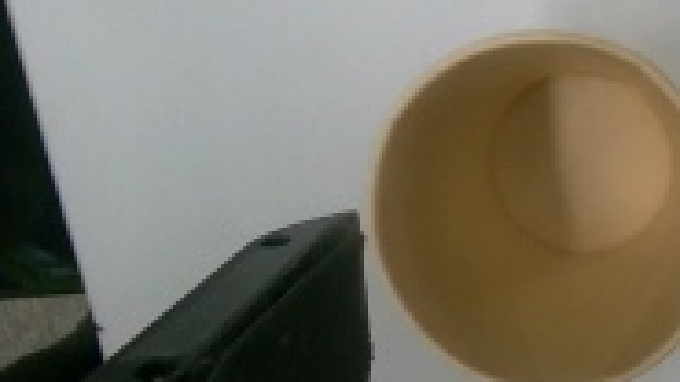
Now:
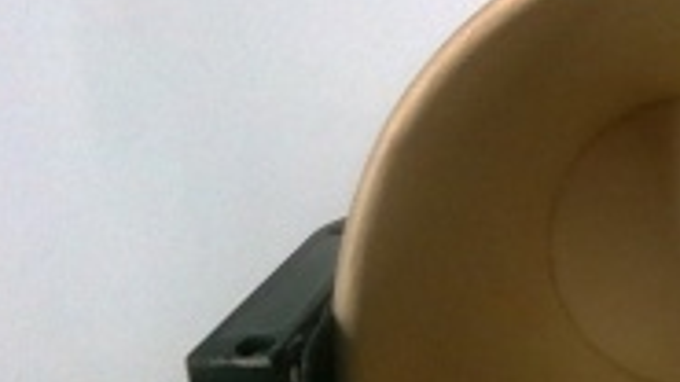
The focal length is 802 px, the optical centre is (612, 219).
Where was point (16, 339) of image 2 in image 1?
[132, 223]
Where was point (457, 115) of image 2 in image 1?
[417, 99]
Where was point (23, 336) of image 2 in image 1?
[137, 220]
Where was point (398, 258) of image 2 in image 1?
on the gripper
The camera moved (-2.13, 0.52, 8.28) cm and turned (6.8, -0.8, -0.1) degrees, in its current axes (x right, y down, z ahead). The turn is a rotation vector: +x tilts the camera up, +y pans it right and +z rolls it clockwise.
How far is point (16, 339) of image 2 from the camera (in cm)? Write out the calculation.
In image 1: (132, 223)
Lens distortion: too large to triangulate
Estimated depth: about 16.9 cm
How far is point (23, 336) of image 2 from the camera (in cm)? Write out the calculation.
In image 1: (137, 220)
Lens distortion: small
Without the rotation = (137, 220) rotated by (-6.8, 0.8, 0.1) degrees = (149, 314)
Disparity in x = 149 - 23 = 126 px
Pixels from centre = 149 - 612 = -463 px
Depth = (focal length * move right - pixels from centre * move ahead) / disparity = (802 * (-2.13) - (-463) * 8.28) / 126 = (-1708.26 - (-3833.64)) / 126 = 2125.38 / 126 = 16.9 cm
